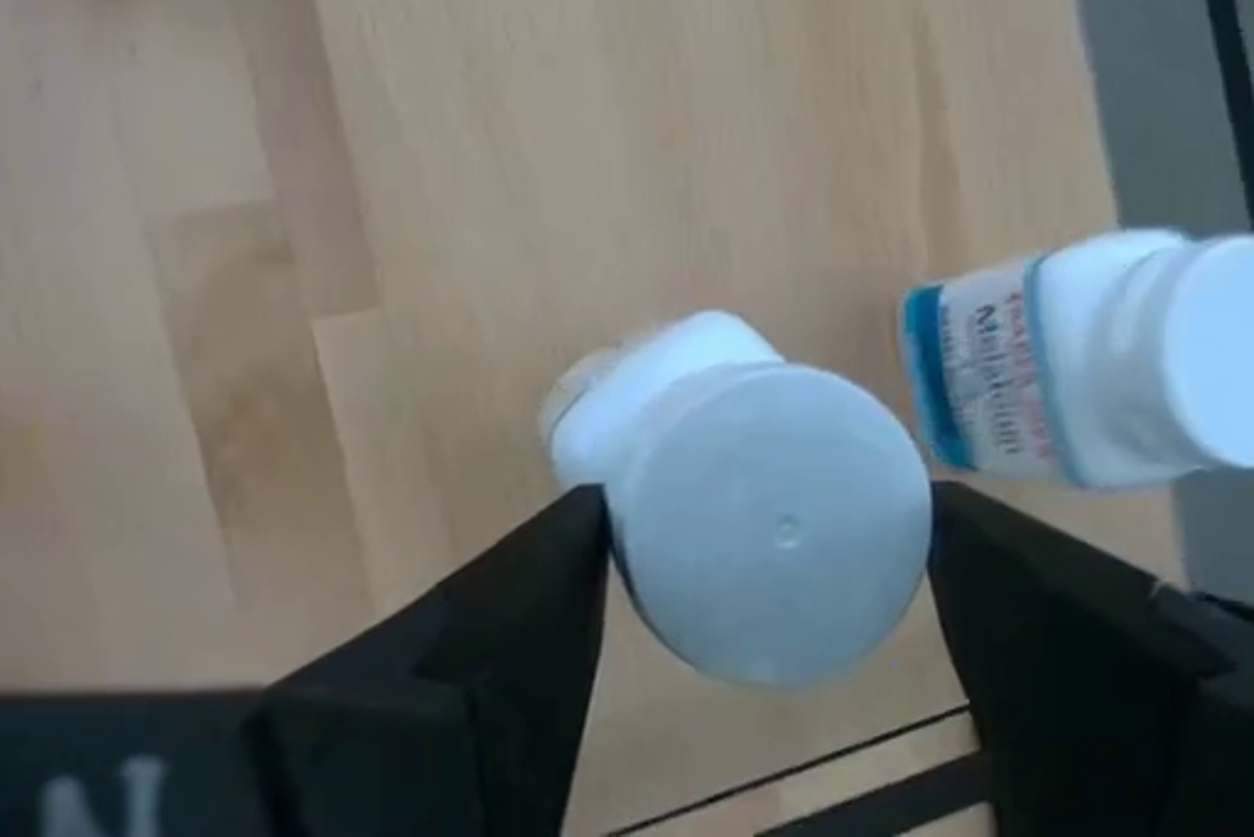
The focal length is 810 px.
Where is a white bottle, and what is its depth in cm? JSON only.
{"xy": [1127, 362], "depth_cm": 13.2}
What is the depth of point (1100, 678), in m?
0.07
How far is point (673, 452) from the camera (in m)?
0.09
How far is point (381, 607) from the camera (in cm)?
31.0
